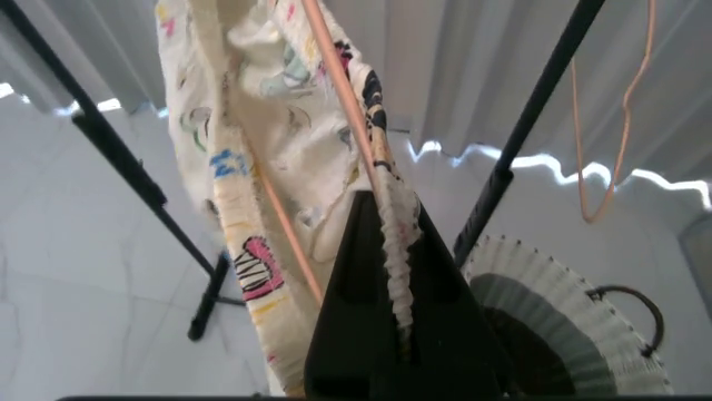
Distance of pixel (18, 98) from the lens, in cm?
It's about 166.3 cm away.
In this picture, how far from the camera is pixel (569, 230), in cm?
The camera is 132.6 cm from pixel (569, 230).
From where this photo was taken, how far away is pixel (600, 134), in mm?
Looks like 1291 mm.
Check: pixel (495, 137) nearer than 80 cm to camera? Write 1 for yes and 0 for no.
0
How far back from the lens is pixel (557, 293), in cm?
It's roughly 83.3 cm from the lens.
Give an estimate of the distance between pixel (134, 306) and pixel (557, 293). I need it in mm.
About 1250 mm.
